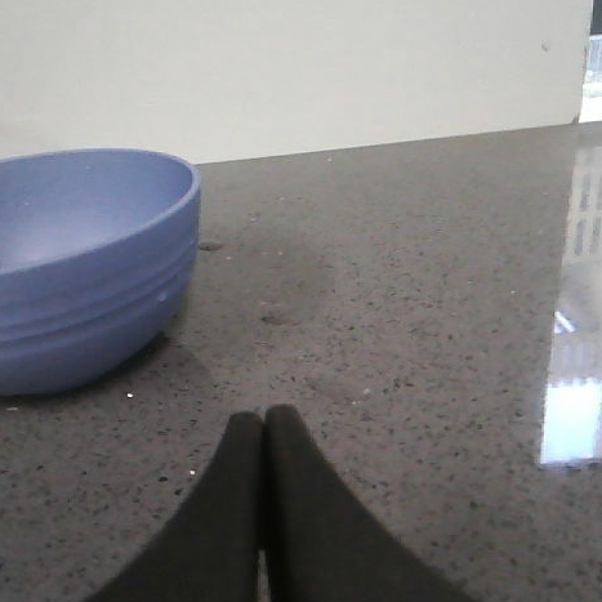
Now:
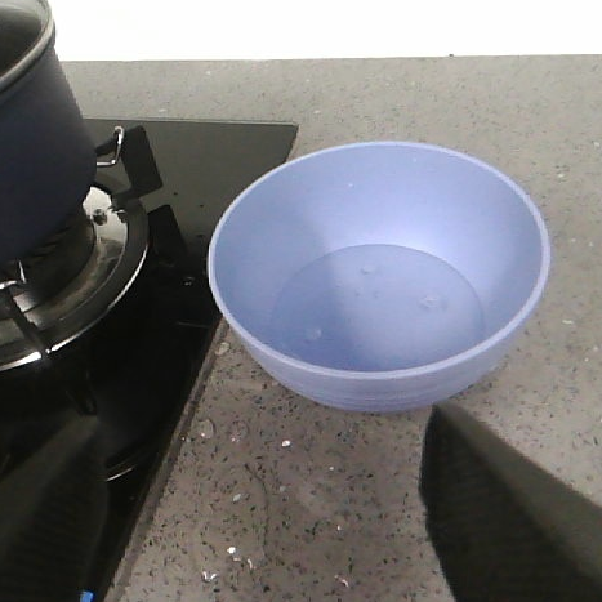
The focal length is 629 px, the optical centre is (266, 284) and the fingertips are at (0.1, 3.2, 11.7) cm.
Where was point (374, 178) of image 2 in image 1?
[51, 193]
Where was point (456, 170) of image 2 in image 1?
[127, 168]
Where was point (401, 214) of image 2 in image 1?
[75, 224]
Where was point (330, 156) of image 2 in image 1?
[0, 170]
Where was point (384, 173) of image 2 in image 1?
[60, 186]
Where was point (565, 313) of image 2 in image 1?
[259, 298]
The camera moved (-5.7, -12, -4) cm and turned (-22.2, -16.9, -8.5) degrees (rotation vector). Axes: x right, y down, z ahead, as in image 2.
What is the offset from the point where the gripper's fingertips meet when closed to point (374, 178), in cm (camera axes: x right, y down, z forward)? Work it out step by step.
Same point in image 1: (51, 193)
Lens distortion: small
Without the rotation = (51, 193) rotated by (22.2, 16.9, 8.5) degrees = (266, -94)
Parallax in y = -94 - 178 = -272 px
Pixels from centre = -94 - 284 = -378 px
Depth = (focal length · move down - pixels from centre · move ahead) / parallax = (629 · (-12) - (-378) · (-4)) / (-272) = (-7548 - 1512) / (-272) = -9060 / (-272) = 33.3 cm
Right of the camera = (x - centre x) · depth / focal length = (374 - 266) · 33.3 / 629 = 5.7 cm
Down from the camera = (y - centre y) · depth / focal length = (178 - 284) · 33.3 / 629 = -5.6 cm
Offset = (right, down, depth) - fingertips = (5.7, -5.6, 33.3) - (0.1, 3.2, 11.7) = (5.6, -8.8, 21.6) cm
If I closed now, would that point be between the fingertips? no
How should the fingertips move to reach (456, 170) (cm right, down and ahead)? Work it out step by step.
Same point in image 1: (127, 168)
Lens distortion: small
Without the rotation = (127, 168) rotated by (22.2, 16.9, 8.5) degrees = (351, -123)
Parallax in y = -123 - 170 = -293 px
Pixels from centre = -123 - 284 = -407 px
Depth = (focal length · move down - pixels from centre · move ahead) / parallax = (629 · (-12) - (-407) · (-4)) / (-293) = (-7548 - 1628) / (-293) = -9176 / (-293) = 31.3 cm
Right of the camera = (x - centre x) · depth / focal length = (456 - 266) · 31.3 / 629 = 9.5 cm
Down from the camera = (y - centre y) · depth / focal length = (170 - 284) · 31.3 / 629 = -5.7 cm
Offset = (right, down, depth) - fingertips = (9.5, -5.7, 31.3) - (0.1, 3.2, 11.7) = (9.4, -8.9, 19.6) cm
If I closed now, would that point be between the fingertips? no
